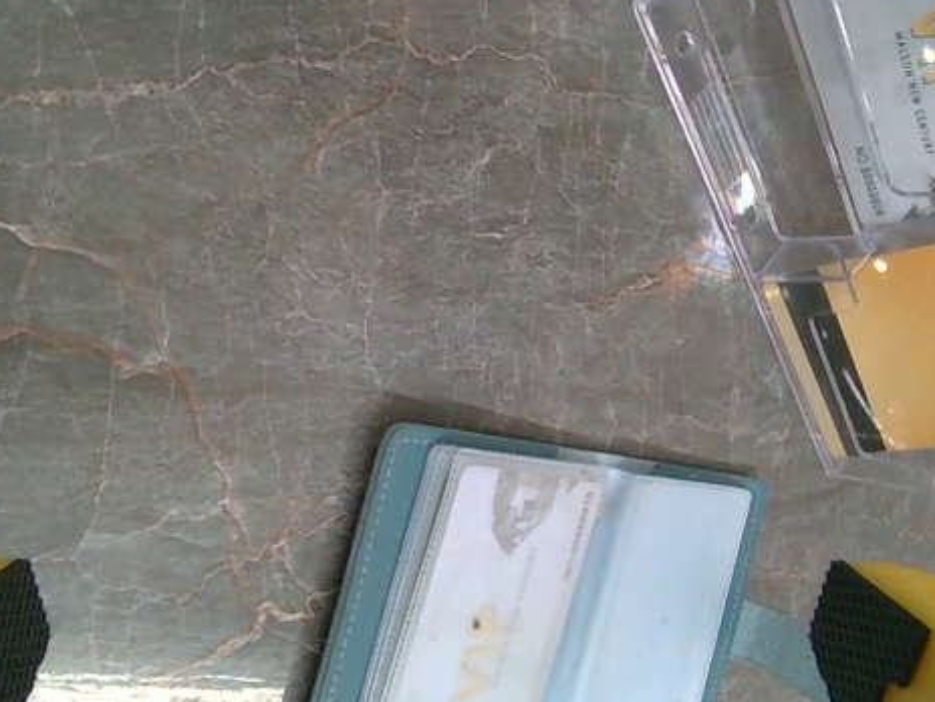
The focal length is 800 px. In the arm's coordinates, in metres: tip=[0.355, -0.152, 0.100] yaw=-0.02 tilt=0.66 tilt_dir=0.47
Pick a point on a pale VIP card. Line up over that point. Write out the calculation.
Pale VIP card: at (496, 586)
Going straight down, the gripper lands at: (191, 418)
Offset right in the image ≈ 0.072 m
Offset up in the image ≈ -0.055 m
Image right, in the arm's axes = (cos(yaw), sin(yaw)) = (cos(-0.02), sin(-0.02)) = (1.000, -0.020)
Image up, in the arm's axes = (-sin(yaw), cos(yaw)) = (0.020, 1.000)
Move = offset right * image right + offset up * image up = 0.072 * (1.000, -0.020) + (-0.055) * (0.020, 1.000) = (0.071, -0.056) m
New position = tip + move = (0.355, -0.152) + (0.071, -0.056) = (0.426, -0.208) m
Distance to move = sqrt(0.071^2 + (-0.056)^2) = 0.090 m
Lined up to begin with (within 0.02 m)? 0.090 >= 0.02, so no
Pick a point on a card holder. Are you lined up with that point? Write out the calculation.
Card holder: at (537, 616)
Going straight down, the gripper lands at: (191, 418)
Offset right in the image ≈ 0.086 m
Offset up in the image ≈ -0.068 m
Image right, in the arm's axes = (cos(yaw), sin(yaw)) = (cos(-0.02), sin(-0.02)) = (1.000, -0.020)
Image up, in the arm's axes = (-sin(yaw), cos(yaw)) = (0.020, 1.000)
Move = offset right * image right + offset up * image up = 0.086 * (1.000, -0.020) + (-0.068) * (0.020, 1.000) = (0.085, -0.070) m
New position = tip + move = (0.355, -0.152) + (0.085, -0.070) = (0.440, -0.222) m
Distance to move = sqrt(0.085^2 + (-0.070)^2) = 0.110 m
Lined up (within 0.02 m)? 0.110 >= 0.02, so no
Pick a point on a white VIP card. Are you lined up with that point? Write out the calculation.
White VIP card: at (931, 21)
Going straight down, the gripper lands at: (191, 418)
Offset right in the image ≈ 0.177 m
Offset up in the image ≈ 0.087 m
Image right, in the arm's axes = (cos(yaw), sin(yaw)) = (cos(-0.02), sin(-0.02)) = (1.000, -0.020)
Image up, in the arm's axes = (-sin(yaw), cos(yaw)) = (0.020, 1.000)
Move = offset right * image right + offset up * image up = 0.177 * (1.000, -0.020) + 0.087 * (0.020, 1.000) = (0.179, 0.083) m
New position = tip + move = (0.355, -0.152) + (0.179, 0.083) = (0.534, -0.069) m
Distance to move = sqrt(0.179^2 + 0.083^2) = 0.197 m
Lined up (within 0.02 m)? 0.197 >= 0.02, so no
